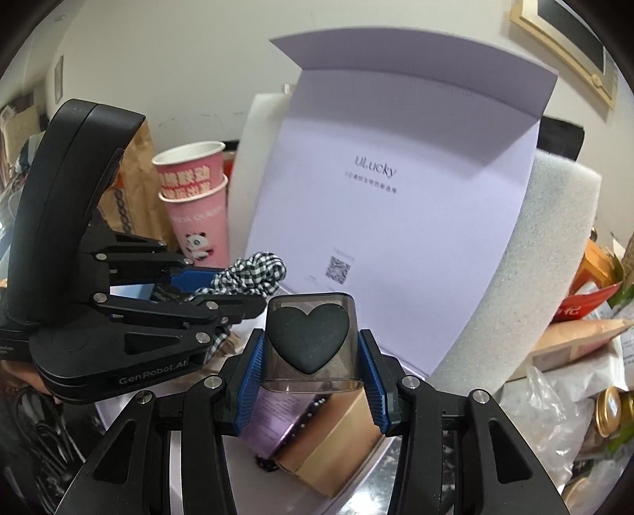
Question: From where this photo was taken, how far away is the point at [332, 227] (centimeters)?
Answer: 20.1 cm

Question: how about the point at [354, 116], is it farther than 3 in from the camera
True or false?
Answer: true

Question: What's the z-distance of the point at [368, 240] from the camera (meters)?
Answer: 0.185 m

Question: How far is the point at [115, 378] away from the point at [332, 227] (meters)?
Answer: 0.182 m

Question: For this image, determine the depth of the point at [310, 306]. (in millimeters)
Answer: 112 mm

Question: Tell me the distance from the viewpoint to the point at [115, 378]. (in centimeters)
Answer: 6.2 cm

